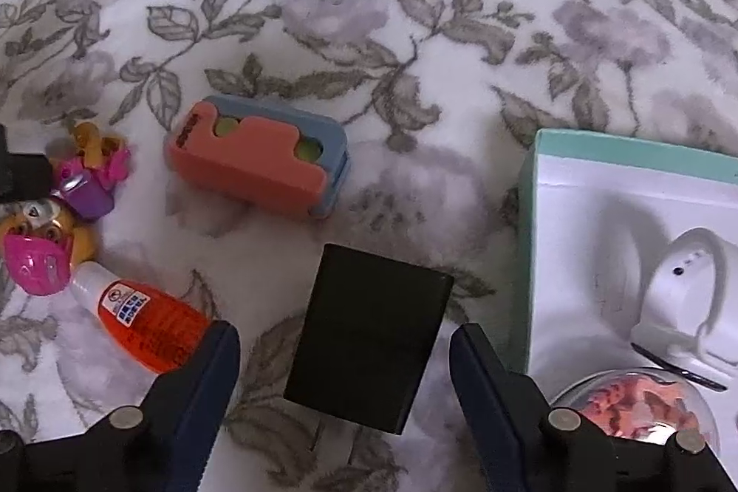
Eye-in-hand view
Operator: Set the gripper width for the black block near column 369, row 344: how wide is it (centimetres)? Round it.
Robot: roughly 4 centimetres
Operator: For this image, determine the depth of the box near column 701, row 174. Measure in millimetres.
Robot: roughly 144 millimetres
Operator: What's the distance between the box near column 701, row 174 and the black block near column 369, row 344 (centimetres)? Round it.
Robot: roughly 15 centimetres
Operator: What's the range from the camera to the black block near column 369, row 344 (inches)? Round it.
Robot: roughly 5 inches
